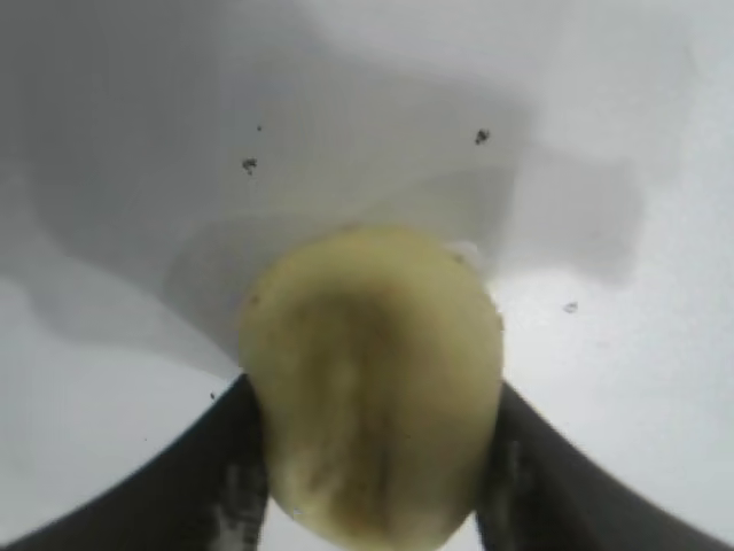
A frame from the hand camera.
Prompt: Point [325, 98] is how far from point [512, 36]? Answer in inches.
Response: 1.4 in.

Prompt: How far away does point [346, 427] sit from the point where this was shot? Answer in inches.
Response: 3.9 in.

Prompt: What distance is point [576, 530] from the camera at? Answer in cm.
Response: 8.9 cm.

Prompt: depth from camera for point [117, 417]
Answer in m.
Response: 0.133 m.

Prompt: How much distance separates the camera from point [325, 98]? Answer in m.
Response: 0.109 m.

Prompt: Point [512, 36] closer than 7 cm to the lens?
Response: No.

